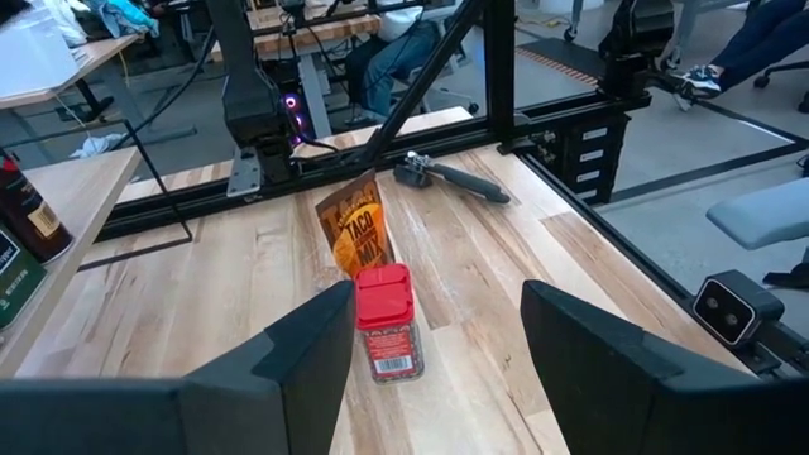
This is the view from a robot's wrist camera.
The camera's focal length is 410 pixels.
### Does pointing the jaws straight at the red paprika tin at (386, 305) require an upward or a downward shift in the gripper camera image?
Down.

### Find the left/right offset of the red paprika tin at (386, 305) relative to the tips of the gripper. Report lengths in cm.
Left by 2.7 cm.

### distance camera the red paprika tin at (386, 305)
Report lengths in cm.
32.0 cm.

